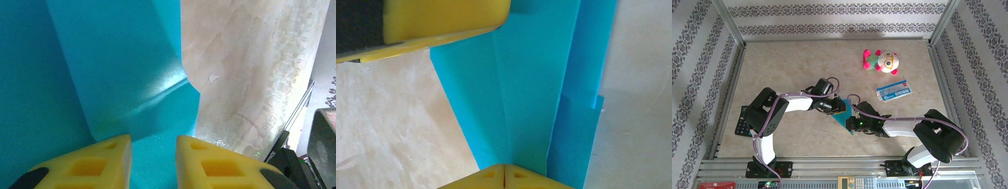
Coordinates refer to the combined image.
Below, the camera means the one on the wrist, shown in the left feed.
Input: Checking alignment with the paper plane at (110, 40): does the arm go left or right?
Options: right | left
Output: left
